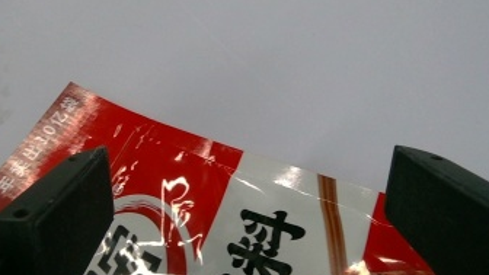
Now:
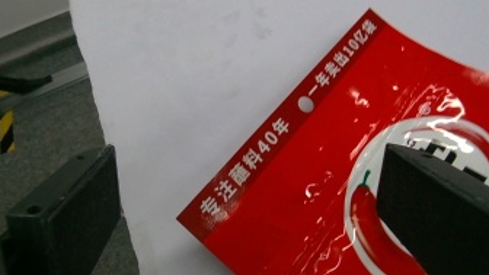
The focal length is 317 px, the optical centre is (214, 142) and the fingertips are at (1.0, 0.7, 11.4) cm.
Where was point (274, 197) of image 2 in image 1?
out of view
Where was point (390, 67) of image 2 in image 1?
[92, 145]
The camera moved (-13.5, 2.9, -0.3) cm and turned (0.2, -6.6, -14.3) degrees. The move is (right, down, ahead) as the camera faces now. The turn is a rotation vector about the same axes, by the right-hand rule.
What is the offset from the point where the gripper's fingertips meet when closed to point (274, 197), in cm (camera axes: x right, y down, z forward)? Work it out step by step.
Match in image 1: out of view, so can't triangulate
Depth by eye ≈ 13.7 cm
Right of the camera = (x − centre x) × depth ÷ focal length = (274 − 214) × 13.7 ÷ 317 = 2.6 cm
Down from the camera = (y − centre y) × depth ÷ focal length = (197 − 142) × 13.7 ÷ 317 = 2.4 cm
Offset = (right, down, depth) − fingertips = (2.6, 2.4, 13.7) − (1.0, 0.7, 11.4) = (1.6, 1.7, 2.3) cm
Would the fingertips close on that exact spot? no
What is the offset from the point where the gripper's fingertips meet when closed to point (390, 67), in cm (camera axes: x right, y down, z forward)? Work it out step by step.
Match in image 1: (92, 145)
Lens distortion: small
With the camera's turn undone = (92, 145) rotated by (-0.2, 6.6, 14.3) degrees = (135, 121)
Shift in x = 135 − 390 = -255 px
Pixels from centre = 135 − 214 = -79 px
Depth = (focal length × move right − pixels from centre × move ahead) ÷ shift = (317 × (-13.5) − (-79) × (-0.3)) ÷ (-255) = (-4279.5 − 23.7) ÷ (-255) = -4303.2 ÷ (-255) = 16.9 cm
Right of the camera = (x − centre x) × depth ÷ focal length = (390 − 214) × 16.9 ÷ 317 = 9.4 cm
Down from the camera = (y − centre y) × depth ÷ focal length = (67 − 142) × 16.9 ÷ 317 = -4.0 cm
Offset = (right, down, depth) − fingertips = (9.4, -4.0, 16.9) − (1.0, 0.7, 11.4) = (8.4, -4.7, 5.5) cm
Would the fingertips close on that exact spot? no
